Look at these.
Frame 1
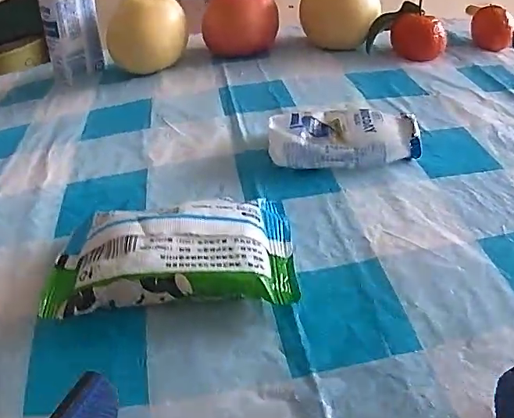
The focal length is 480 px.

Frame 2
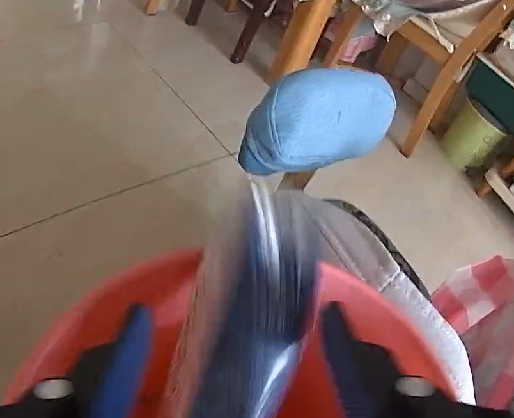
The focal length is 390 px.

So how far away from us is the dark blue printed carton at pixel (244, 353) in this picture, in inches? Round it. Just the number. 4
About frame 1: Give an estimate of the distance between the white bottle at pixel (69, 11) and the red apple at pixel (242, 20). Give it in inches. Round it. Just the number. 7
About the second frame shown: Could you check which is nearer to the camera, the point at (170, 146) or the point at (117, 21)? point at (170, 146)
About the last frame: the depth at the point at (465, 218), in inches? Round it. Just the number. 48
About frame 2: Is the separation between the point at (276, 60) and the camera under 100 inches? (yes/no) yes
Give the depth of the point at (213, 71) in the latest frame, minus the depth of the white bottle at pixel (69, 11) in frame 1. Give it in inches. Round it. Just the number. 34
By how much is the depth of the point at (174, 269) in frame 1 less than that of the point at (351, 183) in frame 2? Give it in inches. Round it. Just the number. 37
